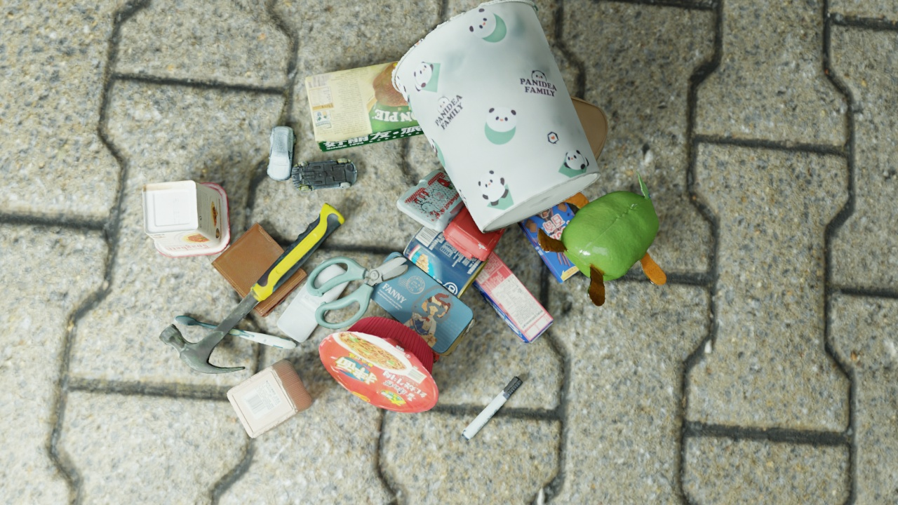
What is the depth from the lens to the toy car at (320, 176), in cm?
105.2
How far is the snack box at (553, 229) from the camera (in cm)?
107.5
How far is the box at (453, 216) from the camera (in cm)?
99.1
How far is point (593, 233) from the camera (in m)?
0.979
